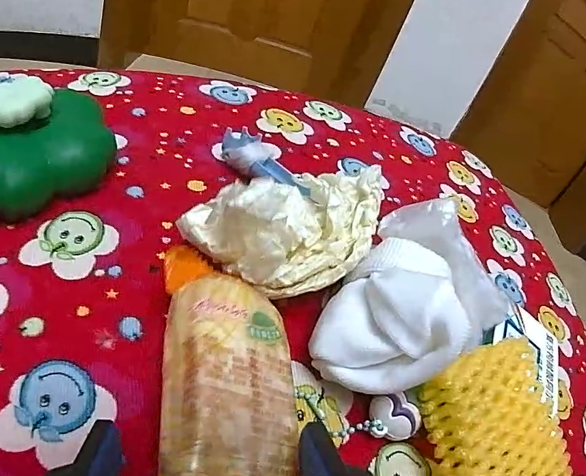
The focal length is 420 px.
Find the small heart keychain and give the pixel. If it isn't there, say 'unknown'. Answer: [394, 418]
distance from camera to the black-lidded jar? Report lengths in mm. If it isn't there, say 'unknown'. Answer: unknown
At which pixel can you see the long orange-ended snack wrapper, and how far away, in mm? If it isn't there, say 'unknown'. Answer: [230, 438], 100 mm
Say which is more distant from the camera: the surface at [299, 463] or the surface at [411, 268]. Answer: The surface at [411, 268] is deeper.
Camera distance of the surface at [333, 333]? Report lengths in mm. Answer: Roughly 138 mm.
